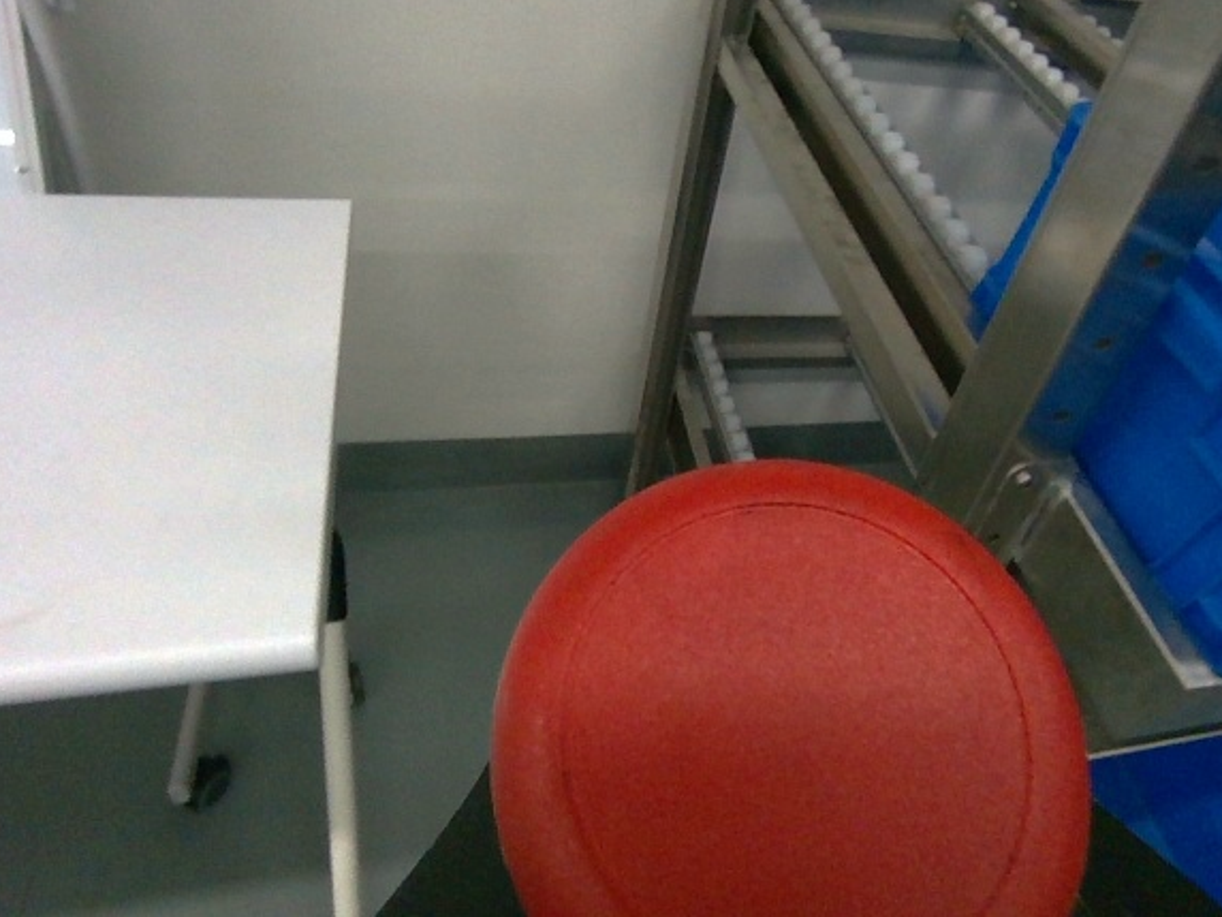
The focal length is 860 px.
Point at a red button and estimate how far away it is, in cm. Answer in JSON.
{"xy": [791, 691], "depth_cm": 7.0}
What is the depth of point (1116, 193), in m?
0.409
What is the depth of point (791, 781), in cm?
6.8
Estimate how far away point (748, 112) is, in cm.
87.7
